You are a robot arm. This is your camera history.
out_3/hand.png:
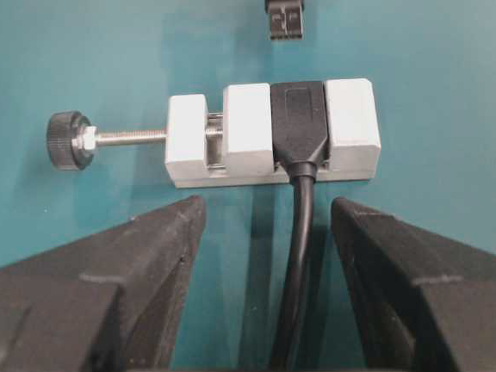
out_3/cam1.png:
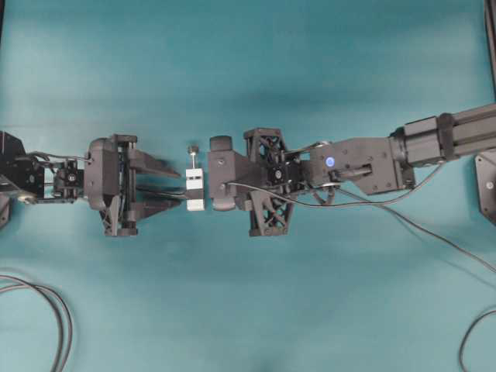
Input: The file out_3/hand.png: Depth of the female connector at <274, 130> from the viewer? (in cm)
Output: I'd estimate 16.0 cm.
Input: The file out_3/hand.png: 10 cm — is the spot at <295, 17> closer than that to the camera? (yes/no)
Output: No.
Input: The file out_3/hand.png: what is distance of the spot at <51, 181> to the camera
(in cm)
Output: Its depth is about 18.2 cm.
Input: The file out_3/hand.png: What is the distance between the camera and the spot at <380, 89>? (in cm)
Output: About 19.1 cm from the camera.
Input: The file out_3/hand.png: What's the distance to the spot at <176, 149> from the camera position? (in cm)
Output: It's roughly 16.1 cm from the lens.
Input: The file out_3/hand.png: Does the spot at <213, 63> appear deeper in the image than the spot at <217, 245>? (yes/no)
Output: Yes.
